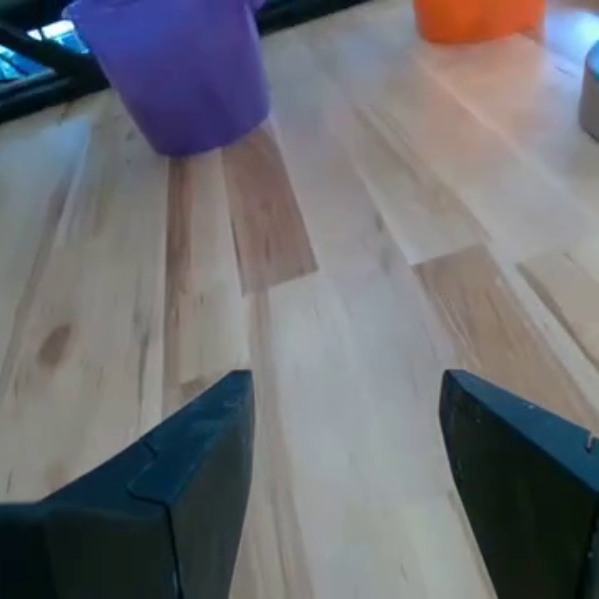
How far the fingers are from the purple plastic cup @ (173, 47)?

About 34.5 centimeters.

